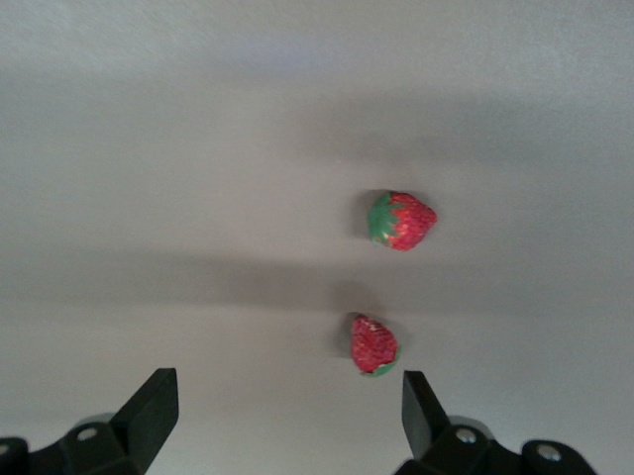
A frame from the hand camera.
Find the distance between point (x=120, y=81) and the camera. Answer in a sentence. Point (x=120, y=81) sits about 18.6 centimeters away.
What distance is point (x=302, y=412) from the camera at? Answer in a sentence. Point (x=302, y=412) sits about 28.1 centimeters away.
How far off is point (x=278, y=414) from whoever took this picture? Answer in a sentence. I'd say 28.1 centimeters.
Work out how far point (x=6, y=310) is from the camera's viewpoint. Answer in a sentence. Point (x=6, y=310) sits about 23.9 centimeters away.
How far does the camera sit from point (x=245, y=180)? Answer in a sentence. I'd estimate 20.8 centimeters.
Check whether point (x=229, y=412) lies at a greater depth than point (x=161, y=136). Yes
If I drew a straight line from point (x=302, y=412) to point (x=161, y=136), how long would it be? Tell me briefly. Estimated: 21.1 centimeters.
